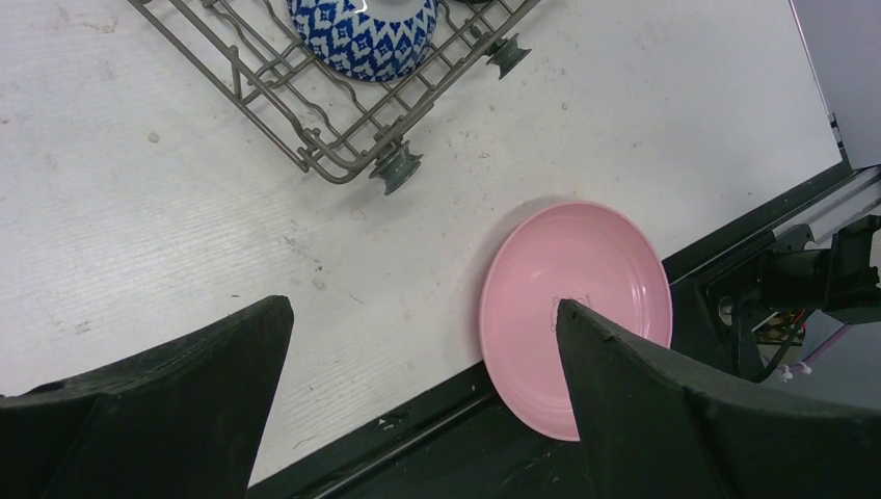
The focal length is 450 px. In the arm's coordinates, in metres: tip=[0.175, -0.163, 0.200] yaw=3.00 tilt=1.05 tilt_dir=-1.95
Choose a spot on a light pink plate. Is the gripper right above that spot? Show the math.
Light pink plate: at (579, 255)
Spot straight below the gripper: (329, 306)
Error right in the picture ≈ 0.218 m
Error up in the picture ≈ 0.048 m
Picture right, in the arm's axes = (cos(yaw), sin(yaw)) = (cos(3.00), sin(3.00)) = (-0.990, 0.141)
Picture up, in the arm's axes = (-sin(yaw), cos(yaw)) = (-0.141, -0.990)
Move = error right × picture right + error up × picture up = 0.218 × (-0.990, 0.141) + 0.048 × (-0.141, -0.990) = (-0.223, -0.017) m
New position = tip + move = (0.175, -0.163) + (-0.223, -0.017) = (-0.048, -0.180) m
Distance to move = √((-0.223)² + (-0.017)²) = 0.224 m
Lined up (within 0.02 m)? 0.224 ≥ 0.02, so no
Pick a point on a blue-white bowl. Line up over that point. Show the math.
Blue-white bowl: at (368, 35)
Spot straight below the gripper: (329, 306)
Error right in the picture ≈ 0.011 m
Error up in the picture ≈ 0.184 m
Picture right, in the arm's axes = (cos(yaw), sin(yaw)) = (cos(3.00), sin(3.00)) = (-0.990, 0.141)
Picture up, in the arm's axes = (-sin(yaw), cos(yaw)) = (-0.141, -0.990)
Move = error right × picture right + error up × picture up = 0.011 × (-0.990, 0.141) + 0.184 × (-0.141, -0.990) = (-0.037, -0.181) m
New position = tip + move = (0.175, -0.163) + (-0.037, -0.181) = (0.138, -0.344) m
Distance to move = √((-0.037)² + (-0.181)²) = 0.185 m
Lined up before the move (within 0.02 m)? 0.185 ≥ 0.02, so no
